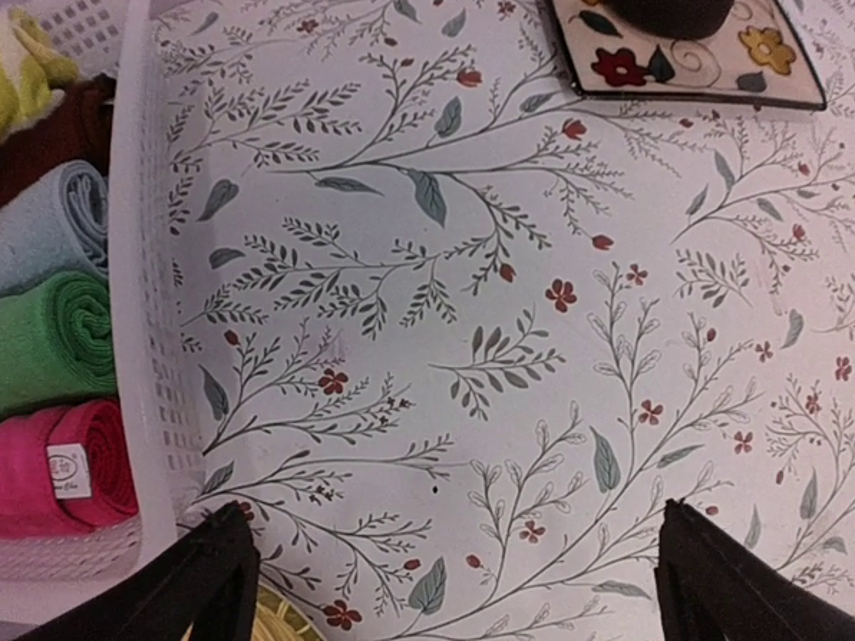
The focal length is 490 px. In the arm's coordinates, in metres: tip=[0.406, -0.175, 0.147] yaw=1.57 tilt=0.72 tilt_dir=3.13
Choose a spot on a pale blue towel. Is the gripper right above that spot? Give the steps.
Pale blue towel: at (55, 224)
Going straight down, the gripper lands at: (455, 471)
Error right in the picture ≈ -0.212 m
Error up in the picture ≈ 0.111 m
Picture right, in the arm's axes = (cos(yaw), sin(yaw)) = (cos(1.57), sin(1.57)) = (0.001, 1.000)
Picture up, in the arm's axes = (-sin(yaw), cos(yaw)) = (-1.000, 0.001)
Move = error right * picture right + error up * picture up = -0.212 * (0.001, 1.000) + 0.111 * (-1.000, 0.001) = (-0.111, -0.212) m
Target = tip + move = (0.406, -0.175) + (-0.111, -0.212) = (0.295, -0.387) m
Distance to move = sqrt((-0.111)^2 + (-0.212)^2) = 0.239 m
Lined up (within 0.02 m)? 0.239 >= 0.02, so no
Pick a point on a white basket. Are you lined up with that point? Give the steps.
White basket: at (93, 16)
Going straight down, the gripper lands at: (455, 471)
Error right in the picture ≈ -0.234 m
Error up in the picture ≈ 0.255 m
Picture right, in the arm's axes = (cos(yaw), sin(yaw)) = (cos(1.57), sin(1.57)) = (0.001, 1.000)
Picture up, in the arm's axes = (-sin(yaw), cos(yaw)) = (-1.000, 0.001)
Move = error right * picture right + error up * picture up = -0.234 * (0.001, 1.000) + 0.255 * (-1.000, 0.001) = (-0.255, -0.234) m
Target = tip + move = (0.406, -0.175) + (-0.255, -0.234) = (0.151, -0.409) m
Distance to move = sqrt((-0.255)^2 + (-0.234)^2) = 0.346 m
Lined up (within 0.02 m)? 0.346 >= 0.02, so no
